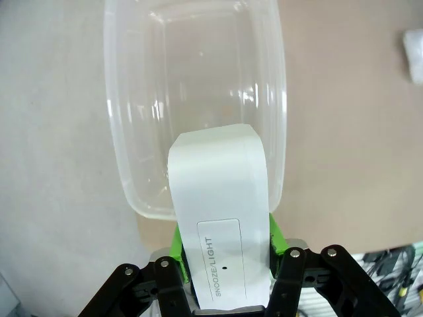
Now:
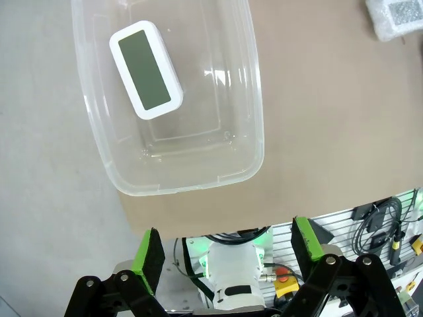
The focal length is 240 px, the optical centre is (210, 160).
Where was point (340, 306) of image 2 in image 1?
out of view
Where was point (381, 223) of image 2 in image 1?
[391, 268]
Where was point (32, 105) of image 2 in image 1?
[62, 102]
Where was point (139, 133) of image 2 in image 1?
[161, 153]
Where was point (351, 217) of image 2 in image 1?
[362, 259]
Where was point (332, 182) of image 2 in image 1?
[348, 225]
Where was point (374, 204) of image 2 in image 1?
[387, 249]
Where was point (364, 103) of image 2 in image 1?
[391, 148]
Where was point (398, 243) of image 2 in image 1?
[405, 289]
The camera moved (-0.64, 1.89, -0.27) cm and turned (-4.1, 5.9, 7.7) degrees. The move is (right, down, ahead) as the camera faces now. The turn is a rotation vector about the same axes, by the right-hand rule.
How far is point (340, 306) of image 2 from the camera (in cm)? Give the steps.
In image 1: out of view, so can't triangulate
Depth ≈ 72.9 cm
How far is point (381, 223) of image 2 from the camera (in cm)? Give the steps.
In image 1: (391, 268)
Lens distortion: too large to triangulate
Depth ≈ 64.9 cm
